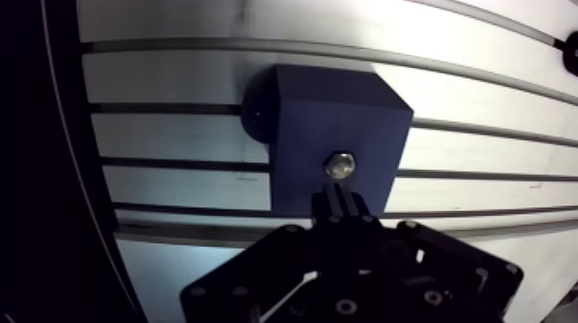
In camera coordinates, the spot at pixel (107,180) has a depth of 27 cm.
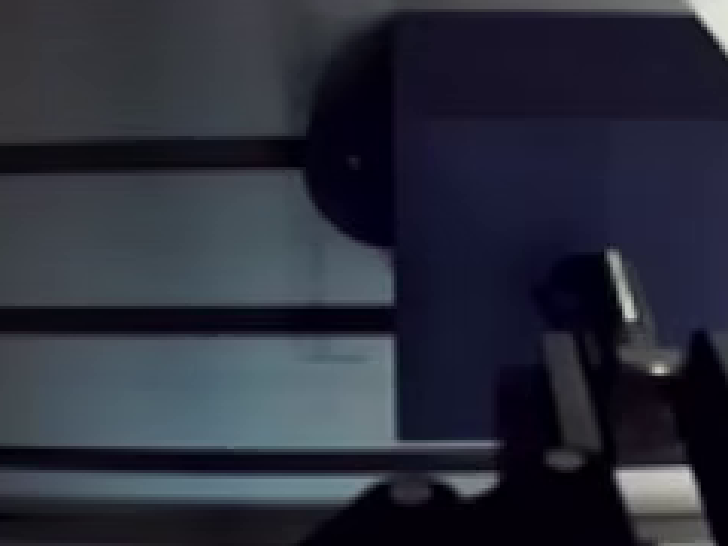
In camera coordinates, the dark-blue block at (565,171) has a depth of 22 cm.
